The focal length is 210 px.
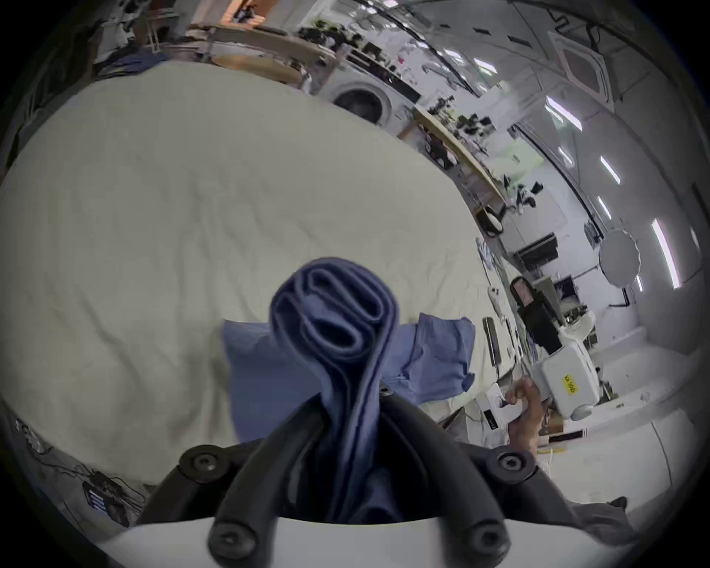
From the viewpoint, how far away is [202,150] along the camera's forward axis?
13.66 inches

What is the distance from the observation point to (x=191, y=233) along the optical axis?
0.925ft

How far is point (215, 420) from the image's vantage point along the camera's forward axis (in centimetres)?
19.1

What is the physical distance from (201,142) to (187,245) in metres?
0.32

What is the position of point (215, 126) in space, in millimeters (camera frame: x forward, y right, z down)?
(405, -406, -460)

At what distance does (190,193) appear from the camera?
29.9 centimetres

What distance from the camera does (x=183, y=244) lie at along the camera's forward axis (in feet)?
0.87

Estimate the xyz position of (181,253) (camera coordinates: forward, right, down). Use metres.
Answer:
(0.257, -0.274, -0.048)

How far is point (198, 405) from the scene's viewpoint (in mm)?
187

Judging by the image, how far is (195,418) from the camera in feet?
0.58

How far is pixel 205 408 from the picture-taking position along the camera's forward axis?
0.19m

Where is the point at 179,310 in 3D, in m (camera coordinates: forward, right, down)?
(0.226, -0.246, 0.036)

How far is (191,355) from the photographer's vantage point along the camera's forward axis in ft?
0.70
